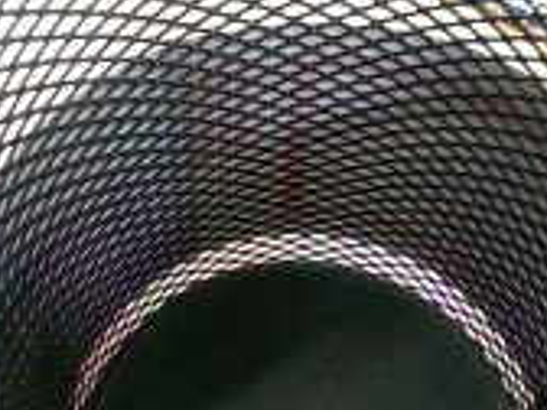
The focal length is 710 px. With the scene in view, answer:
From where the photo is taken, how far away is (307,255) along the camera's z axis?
0.622ft

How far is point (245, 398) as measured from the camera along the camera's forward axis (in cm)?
16.8

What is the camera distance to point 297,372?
172 mm

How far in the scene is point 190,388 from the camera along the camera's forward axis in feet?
0.553
